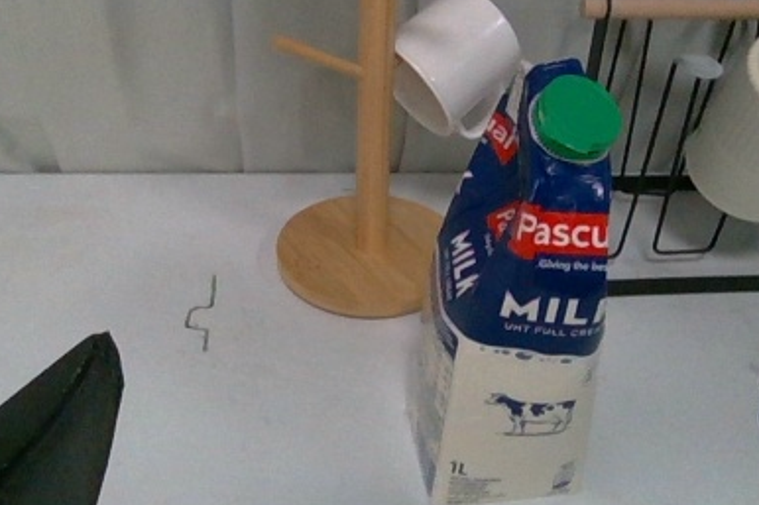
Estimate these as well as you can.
Up-down offset from the TCP line to the milk, per the wrist camera? In centimetres, please. -> Go 14.1 cm down.
Left of the end effector or right of it, where's the milk? -> Should be right.
What depth would a depth sensor at the camera report for the milk? In centimetres, please. -> 30.7 cm or so.
